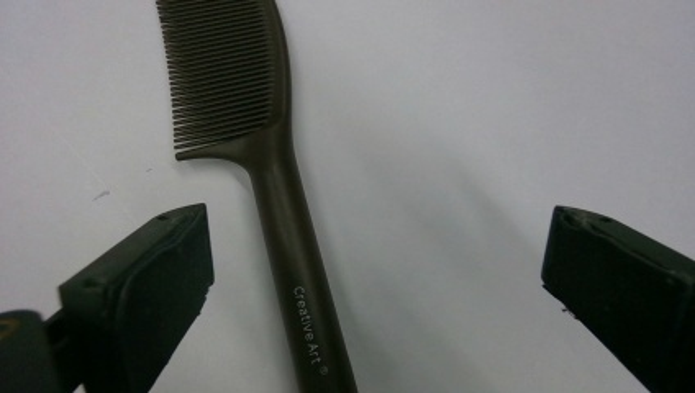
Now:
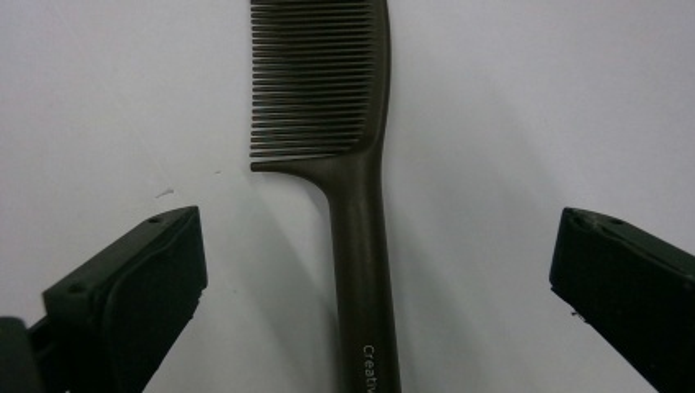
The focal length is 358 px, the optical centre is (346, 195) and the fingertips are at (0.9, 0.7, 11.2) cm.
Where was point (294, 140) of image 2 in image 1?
[212, 126]
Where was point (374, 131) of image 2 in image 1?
[280, 108]
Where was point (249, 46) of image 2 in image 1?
[163, 50]
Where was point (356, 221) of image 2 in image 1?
[273, 184]
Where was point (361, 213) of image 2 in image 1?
[275, 175]
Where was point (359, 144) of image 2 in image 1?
[269, 122]
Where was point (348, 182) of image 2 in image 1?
[262, 153]
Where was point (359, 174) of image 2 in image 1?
[271, 144]
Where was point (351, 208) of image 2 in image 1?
[267, 173]
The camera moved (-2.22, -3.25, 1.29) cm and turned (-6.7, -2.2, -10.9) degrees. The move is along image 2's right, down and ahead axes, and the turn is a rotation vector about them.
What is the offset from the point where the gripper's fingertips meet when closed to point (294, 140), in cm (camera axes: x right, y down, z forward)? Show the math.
Same point in image 1: (212, 126)
Lens distortion: small
Without the rotation = (212, 126) rotated by (6.7, 2.2, 10.9) degrees = (243, 59)
Shift in y = 59 - 140 = -81 px
Pixels from centre = 59 - 195 = -136 px
Depth = (focal length × move down - pixels from centre × move ahead) / shift = (358 × (-3.25) - (-136) × 1.29) / (-81) = (-1163.5 - (-175.44)) / (-81) = -988.06 / (-81) = 12.2 cm
Right of the camera = (x - centre x) × depth / focal length = (294 - 346) × 12.2 / 358 = -1.8 cm
Down from the camera = (y - centre y) × depth / focal length = (140 - 195) × 12.2 / 358 = -1.9 cm
Offset = (right, down, depth) - fingertips = (-1.8, -1.9, 12.2) - (0.9, 0.7, 11.2) = (-2.7, -2.6, 1.0) cm
Between the fingers? no
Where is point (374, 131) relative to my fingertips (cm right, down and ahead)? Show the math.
Same point in image 1: (280, 108)
Lens distortion: small
Without the rotation = (280, 108) rotated by (6.7, 2.2, 10.9) degrees = (314, 53)
Shift in y = 53 - 131 = -78 px
Pixels from centre = 53 - 195 = -142 px
Depth = (focal length × move down - pixels from centre × move ahead) / shift = (358 × (-3.25) - (-142) × 1.29) / (-78) = (-1163.5 - (-183.18)) / (-78) = -980.32 / (-78) = 12.6 cm
Right of the camera = (x - centre x) × depth / focal length = (374 - 346) × 12.6 / 358 = 1.0 cm
Down from the camera = (y - centre y) × depth / focal length = (131 - 195) × 12.6 / 358 = -2.3 cm
Offset = (right, down, depth) - fingertips = (1.0, -2.3, 12.6) - (0.9, 0.7, 11.2) = (0.1, -3.0, 1.4) cm
Between the fingers? no
